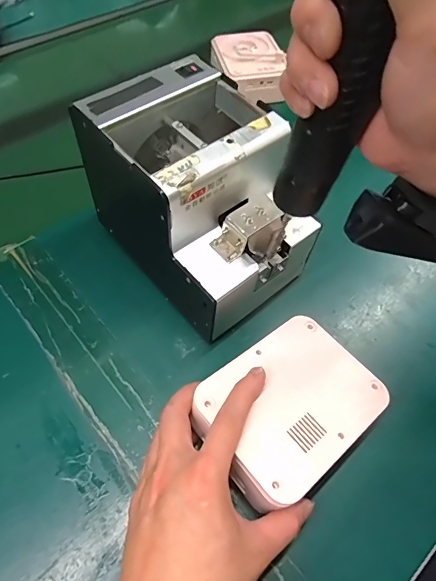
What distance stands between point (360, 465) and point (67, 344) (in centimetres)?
27.0

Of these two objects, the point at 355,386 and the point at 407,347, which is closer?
the point at 355,386

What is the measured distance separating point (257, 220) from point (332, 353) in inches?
4.77

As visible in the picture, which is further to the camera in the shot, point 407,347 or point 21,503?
point 407,347

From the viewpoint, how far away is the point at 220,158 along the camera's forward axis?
11.43 inches

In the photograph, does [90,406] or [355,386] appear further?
[90,406]

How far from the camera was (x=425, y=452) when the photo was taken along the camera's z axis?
33.5cm

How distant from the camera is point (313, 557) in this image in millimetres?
289

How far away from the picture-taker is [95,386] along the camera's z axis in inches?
13.65

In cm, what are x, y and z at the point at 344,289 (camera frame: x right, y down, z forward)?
(12.7, -0.1, 40.8)

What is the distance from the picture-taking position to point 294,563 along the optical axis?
0.939 feet

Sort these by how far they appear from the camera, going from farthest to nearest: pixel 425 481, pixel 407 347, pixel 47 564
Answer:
pixel 407 347 → pixel 425 481 → pixel 47 564

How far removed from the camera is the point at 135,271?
404 mm

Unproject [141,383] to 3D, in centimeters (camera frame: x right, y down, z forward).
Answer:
(-6.6, 8.0, 35.0)

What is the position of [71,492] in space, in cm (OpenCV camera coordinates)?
(-11.0, 15.1, 30.3)

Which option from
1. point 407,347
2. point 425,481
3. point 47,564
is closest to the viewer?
point 47,564

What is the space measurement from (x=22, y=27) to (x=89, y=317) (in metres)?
0.611

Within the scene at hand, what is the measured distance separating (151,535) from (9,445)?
6.21 inches

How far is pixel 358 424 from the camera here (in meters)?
0.287

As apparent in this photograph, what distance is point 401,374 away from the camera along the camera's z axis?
1.204 feet

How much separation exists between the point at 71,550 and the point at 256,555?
13.9 cm

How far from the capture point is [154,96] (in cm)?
32.4

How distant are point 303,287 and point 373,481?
18.1 centimetres
